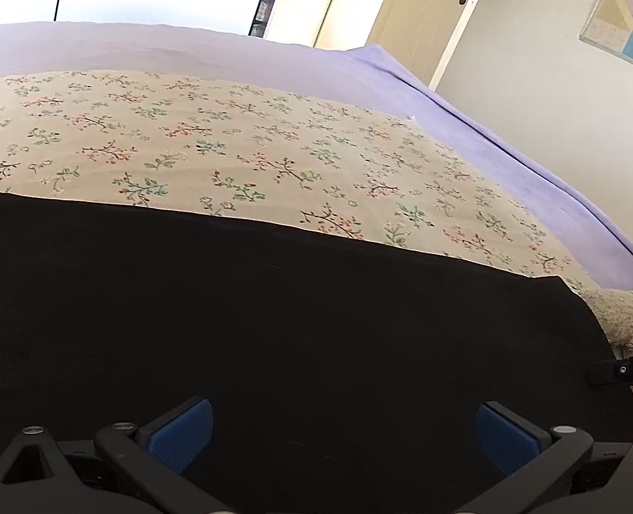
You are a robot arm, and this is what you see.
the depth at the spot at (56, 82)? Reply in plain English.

As far as I can tell, the spot at (56, 82) is 42.7 centimeters from the camera.

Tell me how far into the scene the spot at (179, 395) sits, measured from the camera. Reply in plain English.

The image puts the spot at (179, 395) at a depth of 16.1 centimeters.

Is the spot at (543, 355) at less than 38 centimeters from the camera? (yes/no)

Yes

